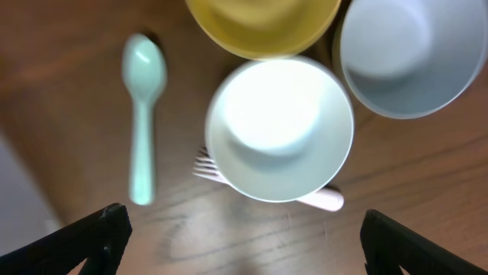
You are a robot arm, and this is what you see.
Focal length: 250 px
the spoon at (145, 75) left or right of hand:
left
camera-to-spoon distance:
22.0 centimeters
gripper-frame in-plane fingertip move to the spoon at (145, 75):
left 8.7 centimeters / up 2.9 centimeters
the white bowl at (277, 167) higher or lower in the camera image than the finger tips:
higher
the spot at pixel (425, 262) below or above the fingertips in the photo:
below
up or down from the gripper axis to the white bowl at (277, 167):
down
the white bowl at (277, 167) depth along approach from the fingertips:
14.1 centimeters
